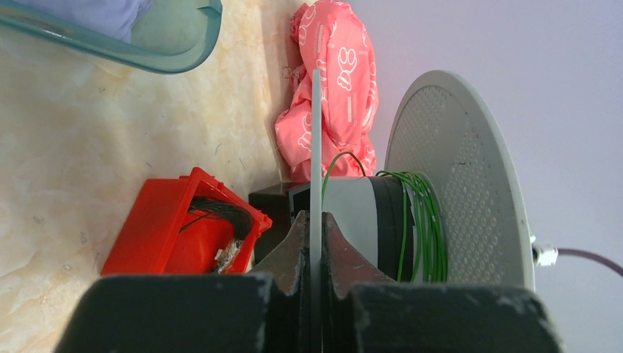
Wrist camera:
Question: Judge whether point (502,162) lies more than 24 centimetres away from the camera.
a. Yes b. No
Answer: b

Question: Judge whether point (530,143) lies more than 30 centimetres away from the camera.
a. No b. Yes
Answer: b

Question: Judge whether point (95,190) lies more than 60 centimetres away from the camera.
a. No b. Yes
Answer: a

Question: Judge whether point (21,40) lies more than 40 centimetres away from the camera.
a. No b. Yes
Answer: a

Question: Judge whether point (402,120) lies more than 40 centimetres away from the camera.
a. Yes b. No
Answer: b

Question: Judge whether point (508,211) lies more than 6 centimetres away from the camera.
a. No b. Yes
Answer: b

